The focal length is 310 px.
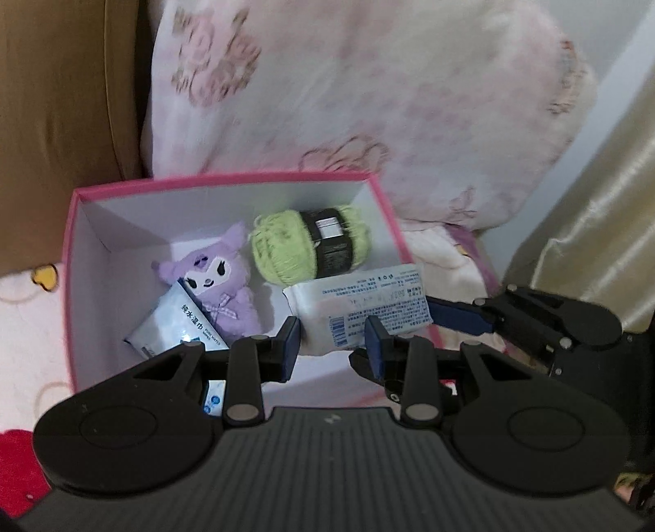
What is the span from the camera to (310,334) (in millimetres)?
146

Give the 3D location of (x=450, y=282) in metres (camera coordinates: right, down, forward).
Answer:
(0.168, 0.040, 0.402)

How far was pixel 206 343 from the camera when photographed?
23.9cm

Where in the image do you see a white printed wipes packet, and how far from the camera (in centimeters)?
(368, 303), 15.8 centimeters

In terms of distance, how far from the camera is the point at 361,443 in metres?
0.05

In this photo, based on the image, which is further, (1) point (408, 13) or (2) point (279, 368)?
(1) point (408, 13)

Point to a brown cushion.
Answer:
(61, 102)

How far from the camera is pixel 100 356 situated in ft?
0.61

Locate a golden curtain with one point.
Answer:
(593, 225)

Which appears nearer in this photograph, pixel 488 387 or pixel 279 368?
pixel 488 387

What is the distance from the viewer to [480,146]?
325mm

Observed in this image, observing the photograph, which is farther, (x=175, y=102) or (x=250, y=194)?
(x=250, y=194)

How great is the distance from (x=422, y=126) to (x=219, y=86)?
0.652 ft

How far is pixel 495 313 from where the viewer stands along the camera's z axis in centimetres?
15.5

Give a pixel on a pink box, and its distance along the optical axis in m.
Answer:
[225,180], 0.237 m

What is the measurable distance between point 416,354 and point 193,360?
6.7 centimetres

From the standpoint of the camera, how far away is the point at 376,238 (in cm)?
30.6

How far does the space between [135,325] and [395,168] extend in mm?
311

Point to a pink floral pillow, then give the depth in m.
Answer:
(368, 82), 0.227 m

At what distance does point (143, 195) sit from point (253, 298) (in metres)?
0.14

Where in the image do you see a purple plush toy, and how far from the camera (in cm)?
(217,282), 25.9 cm

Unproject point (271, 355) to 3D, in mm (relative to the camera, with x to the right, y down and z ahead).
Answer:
(-20, 35, 101)

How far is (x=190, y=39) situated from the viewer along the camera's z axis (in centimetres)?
15.5
